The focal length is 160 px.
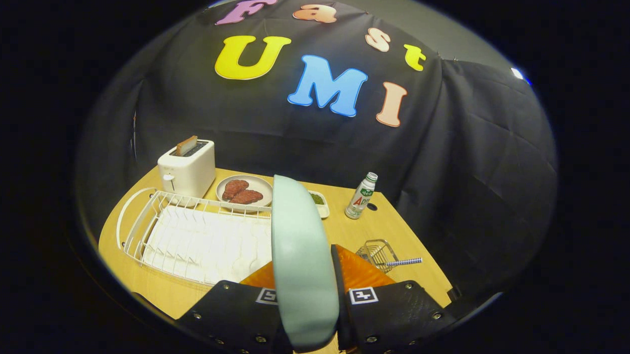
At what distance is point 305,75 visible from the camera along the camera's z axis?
1.945ft

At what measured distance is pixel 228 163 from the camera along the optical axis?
72.2cm

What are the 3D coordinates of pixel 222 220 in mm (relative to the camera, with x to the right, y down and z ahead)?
(-266, 139, 405)

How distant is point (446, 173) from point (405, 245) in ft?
1.893

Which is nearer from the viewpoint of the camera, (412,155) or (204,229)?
(204,229)

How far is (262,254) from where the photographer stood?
345 millimetres

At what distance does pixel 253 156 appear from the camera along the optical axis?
73.9cm

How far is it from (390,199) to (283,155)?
2.557ft

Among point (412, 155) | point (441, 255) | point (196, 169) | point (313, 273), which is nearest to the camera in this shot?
point (313, 273)

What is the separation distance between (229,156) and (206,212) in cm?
38.6

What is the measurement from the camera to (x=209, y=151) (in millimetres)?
482

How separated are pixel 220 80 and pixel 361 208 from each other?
843 millimetres

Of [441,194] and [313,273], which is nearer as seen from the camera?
[313,273]

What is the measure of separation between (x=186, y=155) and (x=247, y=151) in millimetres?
346

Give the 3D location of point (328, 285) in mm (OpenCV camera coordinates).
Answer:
(6, 61, 63)

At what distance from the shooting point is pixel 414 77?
0.668 m

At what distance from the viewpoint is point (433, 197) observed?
0.791 meters

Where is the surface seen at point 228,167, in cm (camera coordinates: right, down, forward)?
(-42.5, -5.7, 73.0)

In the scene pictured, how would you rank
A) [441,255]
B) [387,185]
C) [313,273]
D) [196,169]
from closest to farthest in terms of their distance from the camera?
[313,273]
[196,169]
[441,255]
[387,185]

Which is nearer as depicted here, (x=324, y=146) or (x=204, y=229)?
(x=204, y=229)

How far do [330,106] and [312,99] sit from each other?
0.301 ft

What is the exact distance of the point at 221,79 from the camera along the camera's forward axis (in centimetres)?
50.1

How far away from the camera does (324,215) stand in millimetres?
543
